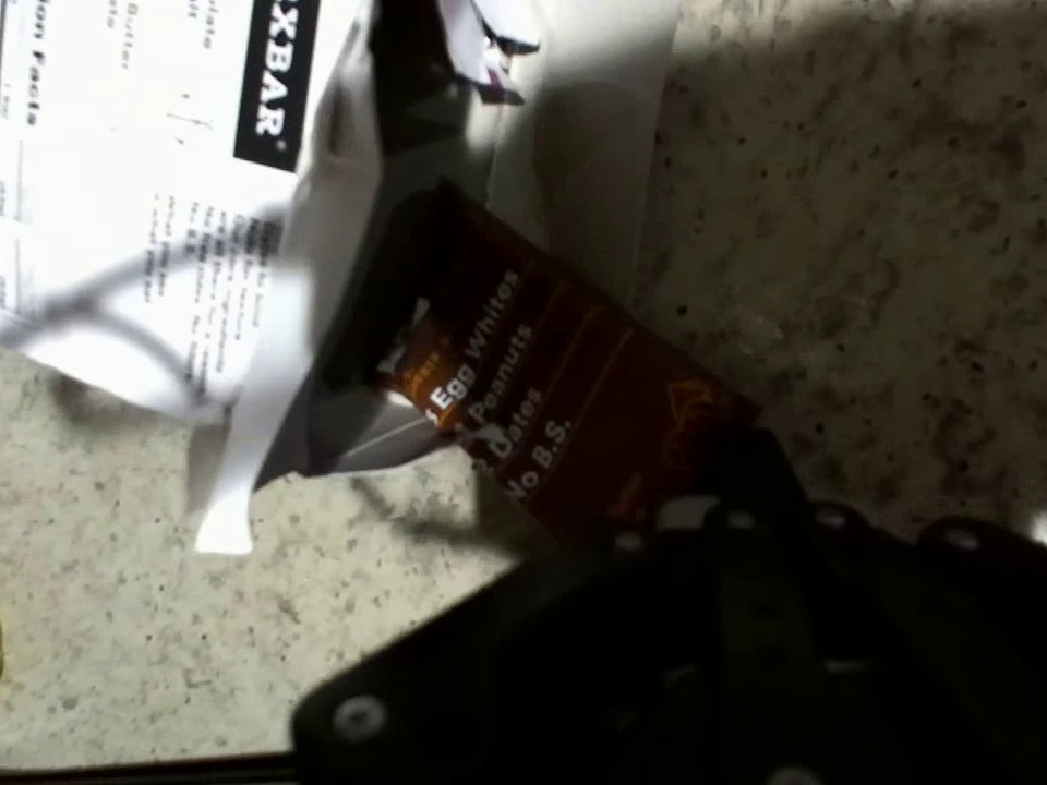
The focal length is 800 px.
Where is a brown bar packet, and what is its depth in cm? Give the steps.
Position in the image: (566, 396)
Edges: (481, 463), (603, 297)
Apparent span = sqrt((603 - 481)**2 + (463 - 297)**2) = 206 px
Real span ~ 4.9 cm
Depth = focal length * real span / apparent span = 800 * 4.9 / 206 = 19.0 cm
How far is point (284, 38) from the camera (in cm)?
16.6
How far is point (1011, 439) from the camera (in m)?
0.18
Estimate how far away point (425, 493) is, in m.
0.25
